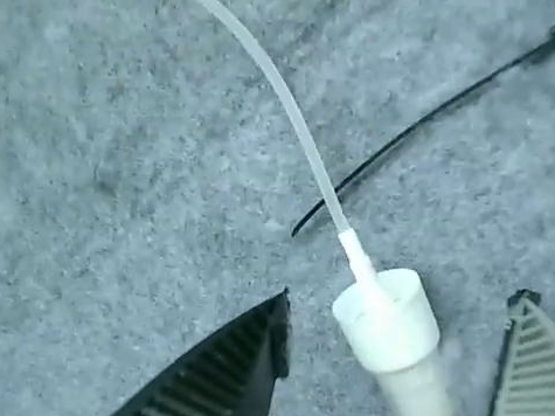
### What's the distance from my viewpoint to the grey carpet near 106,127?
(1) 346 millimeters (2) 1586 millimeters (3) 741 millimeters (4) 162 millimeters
4

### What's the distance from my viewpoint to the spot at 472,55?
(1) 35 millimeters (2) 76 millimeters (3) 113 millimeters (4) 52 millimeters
3

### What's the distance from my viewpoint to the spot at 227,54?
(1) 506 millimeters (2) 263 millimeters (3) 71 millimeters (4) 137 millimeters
4

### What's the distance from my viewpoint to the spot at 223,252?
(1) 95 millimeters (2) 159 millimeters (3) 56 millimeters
2

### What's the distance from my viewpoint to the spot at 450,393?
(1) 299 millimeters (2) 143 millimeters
2

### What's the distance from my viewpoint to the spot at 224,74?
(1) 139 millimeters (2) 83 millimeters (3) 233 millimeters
1

